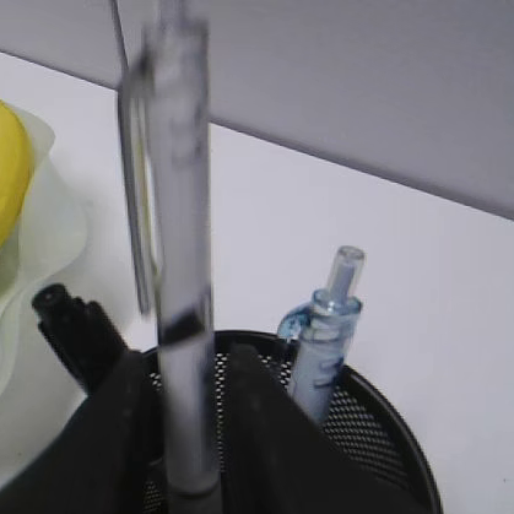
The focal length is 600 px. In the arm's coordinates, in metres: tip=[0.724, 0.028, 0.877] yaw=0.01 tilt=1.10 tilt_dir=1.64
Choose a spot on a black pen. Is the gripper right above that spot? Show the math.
Black pen: at (75, 320)
Spot straight below the gripper: (188, 398)
Error right in the image ≈ -0.023 m
Error up in the image ≈ 0.015 m
Image right, in the arm's axes = (cos(yaw), sin(yaw)) = (cos(0.01), sin(0.01)) = (1.000, 0.010)
Image up, in the arm's axes = (-sin(yaw), cos(yaw)) = (-0.010, 1.000)
Move = error right · image right + error up · image up = -0.023 · (1.000, 0.010) + 0.015 · (-0.010, 1.000) = (-0.023, 0.015) m
Target = tip + move = (0.724, 0.028) + (-0.023, 0.015) = (0.701, 0.043) m
Length of the move = √((-0.023)² + 0.015²) = 0.027 m
Lined up (within 0.02 m)? 0.027 ≥ 0.02, so no
